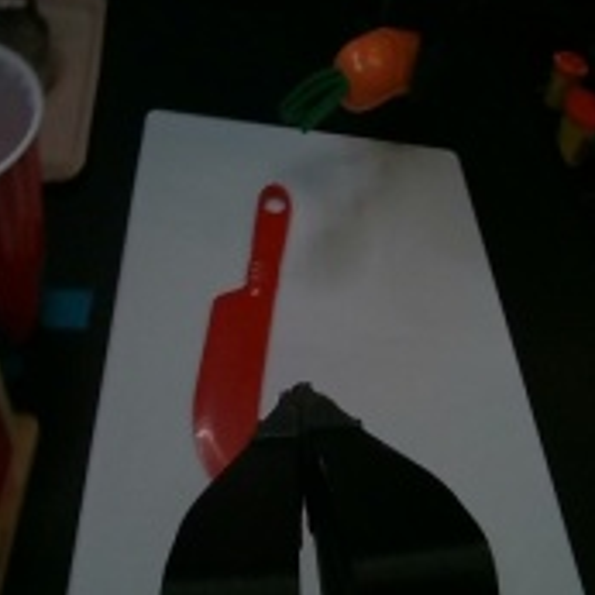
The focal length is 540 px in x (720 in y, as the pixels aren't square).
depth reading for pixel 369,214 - 0.44 m
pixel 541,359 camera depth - 0.39 m
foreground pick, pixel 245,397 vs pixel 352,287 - pixel 245,397
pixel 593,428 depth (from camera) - 0.37 m
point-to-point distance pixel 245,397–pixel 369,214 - 0.17 m
